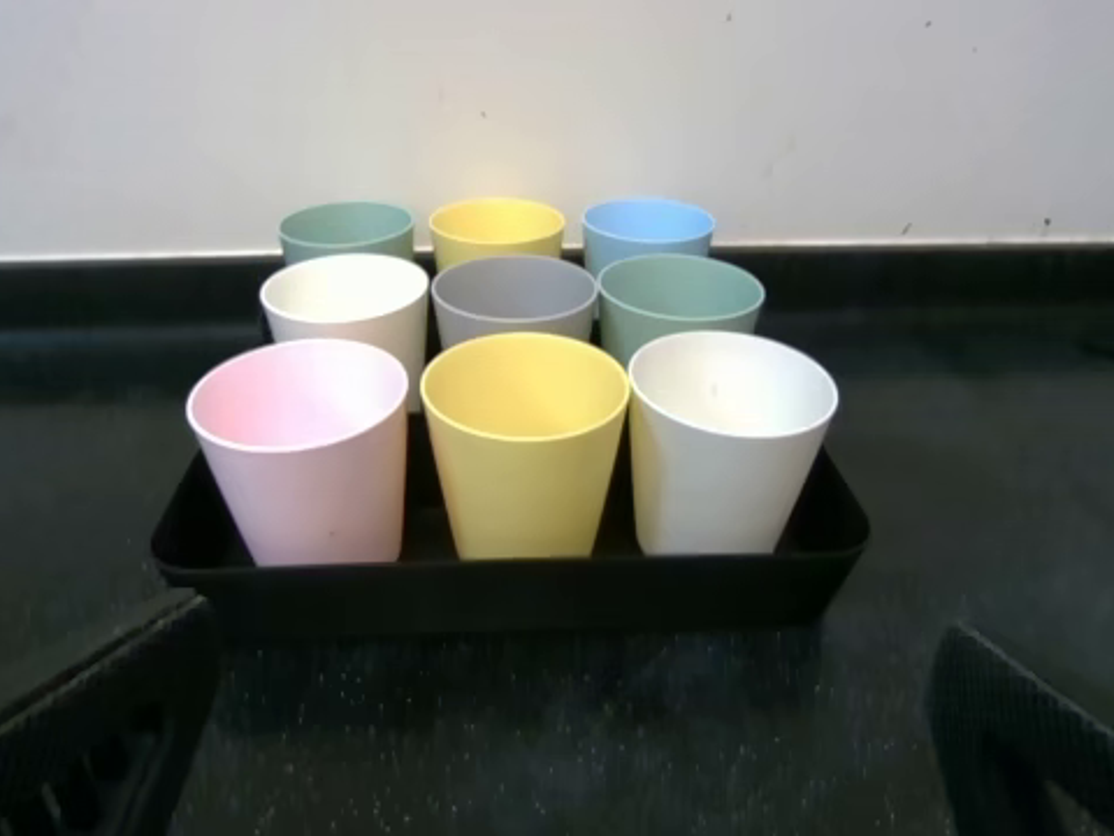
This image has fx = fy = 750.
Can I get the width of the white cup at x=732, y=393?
About 6.6 centimeters

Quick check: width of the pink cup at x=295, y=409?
About 6.9 centimeters

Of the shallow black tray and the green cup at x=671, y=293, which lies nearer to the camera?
The shallow black tray

